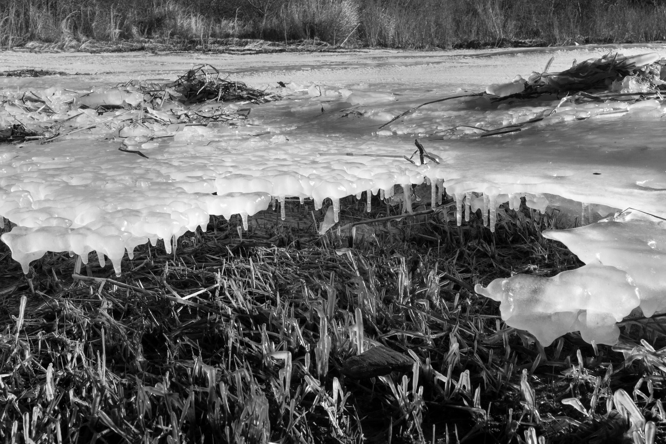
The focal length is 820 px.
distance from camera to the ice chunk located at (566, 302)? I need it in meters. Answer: It's about 1.978 m away.
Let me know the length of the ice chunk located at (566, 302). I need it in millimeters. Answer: My estimate is 390 mm.
